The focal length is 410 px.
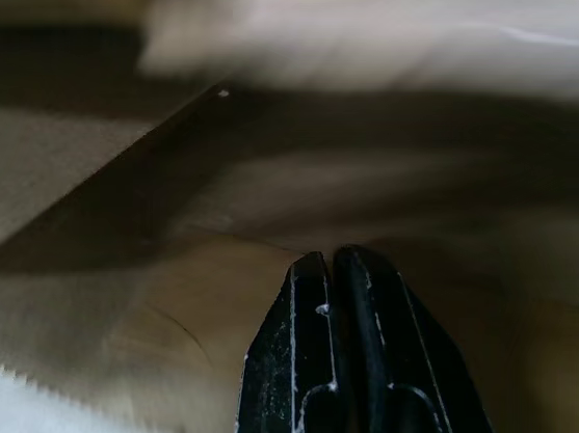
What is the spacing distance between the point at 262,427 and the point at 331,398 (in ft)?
0.035

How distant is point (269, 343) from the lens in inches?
2.66

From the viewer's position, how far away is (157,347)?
9.4 centimetres

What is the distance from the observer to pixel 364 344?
0.070 m

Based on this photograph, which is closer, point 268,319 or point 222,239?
point 268,319

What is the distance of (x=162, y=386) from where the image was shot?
0.091 meters

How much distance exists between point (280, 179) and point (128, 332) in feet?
0.179

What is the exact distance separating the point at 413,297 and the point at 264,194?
5.4 centimetres

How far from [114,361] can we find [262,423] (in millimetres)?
52

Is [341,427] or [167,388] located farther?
[167,388]

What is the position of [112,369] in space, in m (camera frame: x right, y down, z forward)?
(-0.040, 0.035, 0.094)

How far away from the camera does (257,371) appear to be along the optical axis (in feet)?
0.211

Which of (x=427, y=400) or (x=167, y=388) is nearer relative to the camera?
(x=427, y=400)

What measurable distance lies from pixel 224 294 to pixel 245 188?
0.031 meters

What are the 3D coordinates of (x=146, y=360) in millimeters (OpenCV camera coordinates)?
(-33, 33, 93)

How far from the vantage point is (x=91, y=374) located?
0.311 feet

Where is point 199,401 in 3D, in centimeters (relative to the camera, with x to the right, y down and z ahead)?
(-2.0, 4.1, 8.9)

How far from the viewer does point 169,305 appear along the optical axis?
0.329 ft

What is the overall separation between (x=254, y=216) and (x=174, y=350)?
43 mm

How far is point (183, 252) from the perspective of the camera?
0.118 metres

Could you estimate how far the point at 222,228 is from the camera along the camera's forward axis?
122mm
